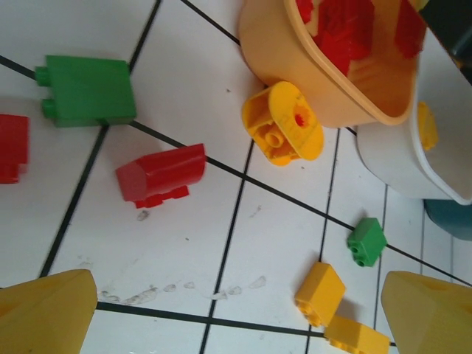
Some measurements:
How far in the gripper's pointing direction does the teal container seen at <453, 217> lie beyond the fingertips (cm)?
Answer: 23.6 centimetres
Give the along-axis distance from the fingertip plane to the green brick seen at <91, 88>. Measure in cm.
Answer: 8.1 centimetres
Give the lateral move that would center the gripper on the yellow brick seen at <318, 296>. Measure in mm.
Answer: right by 64 millimetres
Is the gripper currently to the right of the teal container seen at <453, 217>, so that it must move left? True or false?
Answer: false
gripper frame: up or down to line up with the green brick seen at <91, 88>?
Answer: up
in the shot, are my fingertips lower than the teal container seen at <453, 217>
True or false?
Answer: true
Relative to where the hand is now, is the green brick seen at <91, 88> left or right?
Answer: left
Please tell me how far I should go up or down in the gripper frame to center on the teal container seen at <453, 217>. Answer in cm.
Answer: down by 13.2 centimetres
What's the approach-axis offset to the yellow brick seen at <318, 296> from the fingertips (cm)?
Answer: 9.5 centimetres
